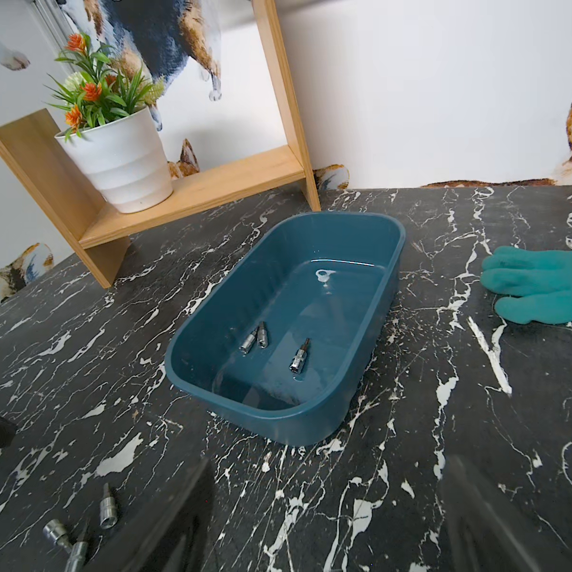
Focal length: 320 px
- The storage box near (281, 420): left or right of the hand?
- left
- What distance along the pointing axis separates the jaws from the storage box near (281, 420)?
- 8 cm
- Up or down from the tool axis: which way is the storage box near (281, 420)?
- down
